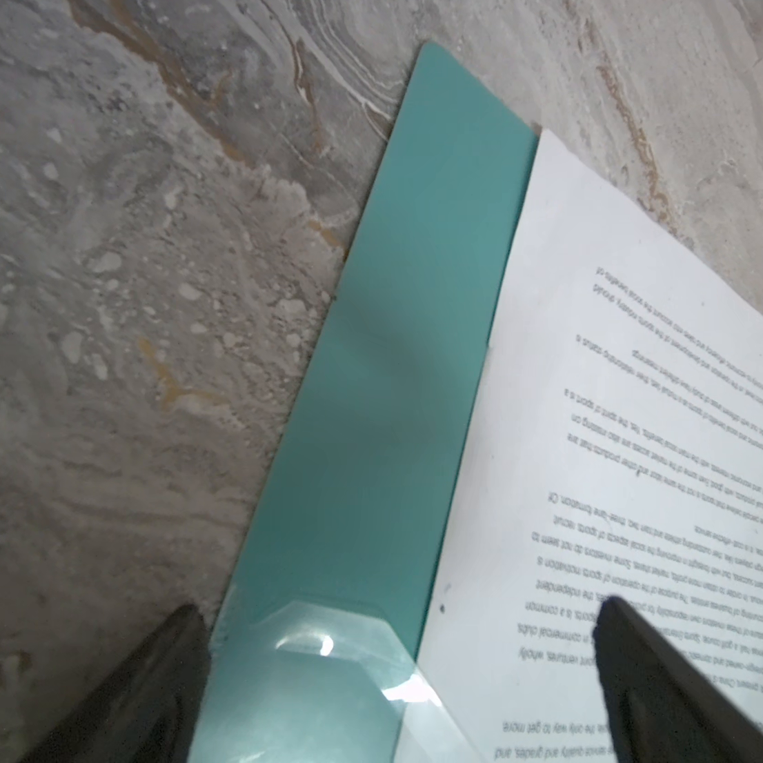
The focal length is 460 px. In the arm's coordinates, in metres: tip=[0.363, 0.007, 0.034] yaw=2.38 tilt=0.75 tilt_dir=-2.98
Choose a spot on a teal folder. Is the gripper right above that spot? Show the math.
Teal folder: at (341, 546)
Going straight down, the gripper lands at: (346, 593)
Offset right in the image ≈ -0.001 m
Offset up in the image ≈ 0.011 m
Image right, in the arm's axes = (cos(yaw), sin(yaw)) = (cos(2.38), sin(2.38)) = (-0.724, 0.690)
Image up, in the arm's axes = (-sin(yaw), cos(yaw)) = (-0.690, -0.724)
Move = offset right × image right + offset up × image up = -0.001 × (-0.724, 0.690) + 0.011 × (-0.690, -0.724) = (-0.007, -0.009) m
Goal = tip + move = (0.363, 0.007) + (-0.007, -0.009) = (0.356, -0.002) m
Length of the move = √((-0.007)² + (-0.009)²) = 0.011 m
Lined up (within 0.02 m)? 0.011 < 0.02, so yes
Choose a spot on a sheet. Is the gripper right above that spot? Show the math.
Sheet: at (641, 482)
Going straight down, the gripper lands at: (346, 593)
Offset right in the image ≈ 0.119 m
Offset up in the image ≈ 0.018 m
Image right, in the arm's axes = (cos(yaw), sin(yaw)) = (cos(2.38), sin(2.38)) = (-0.724, 0.690)
Image up, in the arm's axes = (-sin(yaw), cos(yaw)) = (-0.690, -0.724)
Move = offset right × image right + offset up × image up = 0.119 × (-0.724, 0.690) + 0.018 × (-0.690, -0.724) = (-0.099, 0.069) m
Goal = tip + move = (0.363, 0.007) + (-0.099, 0.069) = (0.264, 0.076) m
Length of the move = √((-0.099)² + 0.069²) = 0.121 m
Lined up (within 0.02 m)? 0.121 ≥ 0.02, so no
